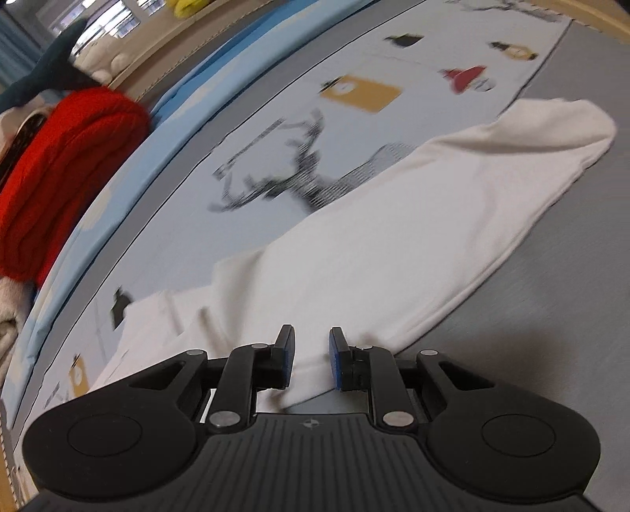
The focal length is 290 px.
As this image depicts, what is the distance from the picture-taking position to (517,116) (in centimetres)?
19.7

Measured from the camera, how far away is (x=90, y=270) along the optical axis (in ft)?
1.49

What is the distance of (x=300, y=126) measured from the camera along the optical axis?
1.121ft

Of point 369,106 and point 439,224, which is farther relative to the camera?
point 369,106

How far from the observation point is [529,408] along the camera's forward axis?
5.1 cm

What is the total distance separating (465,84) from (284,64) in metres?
0.35

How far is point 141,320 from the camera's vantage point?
0.32m

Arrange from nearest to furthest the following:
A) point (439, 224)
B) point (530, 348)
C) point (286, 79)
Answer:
point (530, 348) < point (439, 224) < point (286, 79)

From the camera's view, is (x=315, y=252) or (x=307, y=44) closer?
(x=315, y=252)

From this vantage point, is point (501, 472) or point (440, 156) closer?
point (501, 472)

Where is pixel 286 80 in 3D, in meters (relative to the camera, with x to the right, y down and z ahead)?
(-0.046, -0.307, 0.422)

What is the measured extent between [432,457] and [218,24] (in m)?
1.35

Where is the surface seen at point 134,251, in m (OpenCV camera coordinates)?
(-0.274, -0.021, 0.392)

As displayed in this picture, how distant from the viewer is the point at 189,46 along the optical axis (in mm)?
850

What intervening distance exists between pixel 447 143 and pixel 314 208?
14.2cm

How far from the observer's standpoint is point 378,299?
0.21 meters

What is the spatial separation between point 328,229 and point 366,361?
6.75 inches

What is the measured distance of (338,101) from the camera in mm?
335

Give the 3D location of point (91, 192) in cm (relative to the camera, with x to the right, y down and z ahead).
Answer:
(-54.6, -17.9, 56.2)

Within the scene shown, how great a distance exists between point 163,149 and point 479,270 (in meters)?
0.55

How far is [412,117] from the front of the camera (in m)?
0.27

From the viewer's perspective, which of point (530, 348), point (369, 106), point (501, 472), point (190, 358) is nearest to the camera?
point (501, 472)

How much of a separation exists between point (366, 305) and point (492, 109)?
24.1cm
